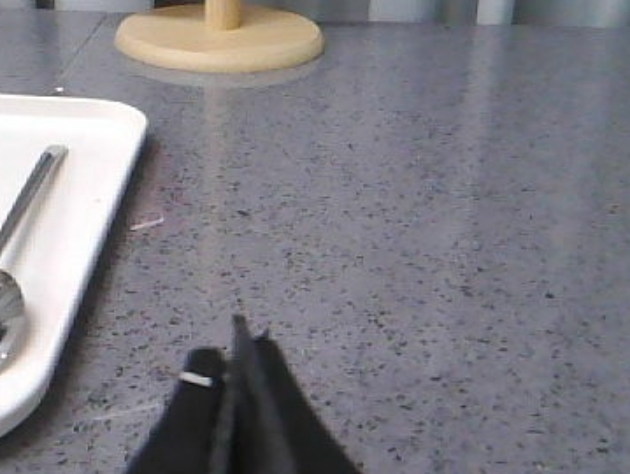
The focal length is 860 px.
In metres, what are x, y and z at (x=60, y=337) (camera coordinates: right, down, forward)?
(-0.076, 0.030, 0.256)

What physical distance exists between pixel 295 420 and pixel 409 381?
18.5 cm

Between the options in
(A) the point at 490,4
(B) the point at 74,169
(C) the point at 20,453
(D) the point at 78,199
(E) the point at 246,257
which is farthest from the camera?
(A) the point at 490,4

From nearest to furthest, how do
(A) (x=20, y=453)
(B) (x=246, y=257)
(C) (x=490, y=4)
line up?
1. (A) (x=20, y=453)
2. (B) (x=246, y=257)
3. (C) (x=490, y=4)

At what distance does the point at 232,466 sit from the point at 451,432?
17.5cm

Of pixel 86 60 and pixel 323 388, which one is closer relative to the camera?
pixel 323 388

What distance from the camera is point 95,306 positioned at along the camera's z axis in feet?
0.98

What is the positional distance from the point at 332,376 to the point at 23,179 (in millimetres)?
186

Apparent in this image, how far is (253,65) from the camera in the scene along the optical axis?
552 mm

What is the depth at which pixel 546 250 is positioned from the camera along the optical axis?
1.177 feet

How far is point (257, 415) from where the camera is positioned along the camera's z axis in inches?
3.68

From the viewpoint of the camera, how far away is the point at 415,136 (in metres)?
0.47

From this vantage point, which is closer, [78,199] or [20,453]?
[20,453]

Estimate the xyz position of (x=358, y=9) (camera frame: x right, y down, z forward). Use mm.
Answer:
(36, -183, 694)

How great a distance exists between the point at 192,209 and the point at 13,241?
0.08 metres

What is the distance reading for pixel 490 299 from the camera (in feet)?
1.05

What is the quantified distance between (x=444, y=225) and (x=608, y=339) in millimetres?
88

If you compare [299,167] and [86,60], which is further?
[86,60]

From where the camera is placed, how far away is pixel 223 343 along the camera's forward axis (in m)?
0.28

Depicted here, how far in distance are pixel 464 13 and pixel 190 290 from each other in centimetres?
46.7

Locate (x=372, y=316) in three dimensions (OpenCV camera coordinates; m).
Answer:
(0.020, 0.027, 0.305)

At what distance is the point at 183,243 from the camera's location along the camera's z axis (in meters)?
0.34

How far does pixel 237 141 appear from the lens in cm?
44.2
